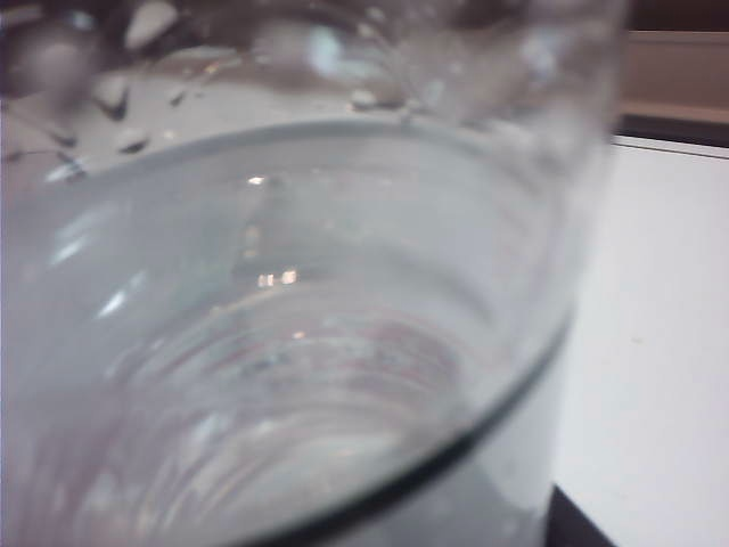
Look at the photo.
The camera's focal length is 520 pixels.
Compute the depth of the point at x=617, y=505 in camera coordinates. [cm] 15.7
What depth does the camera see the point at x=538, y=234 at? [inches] 11.8
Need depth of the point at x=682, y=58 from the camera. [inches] 16.1
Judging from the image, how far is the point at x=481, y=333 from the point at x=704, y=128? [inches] 11.2
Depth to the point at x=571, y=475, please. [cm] 16.7
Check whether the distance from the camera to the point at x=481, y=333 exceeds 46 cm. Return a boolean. False
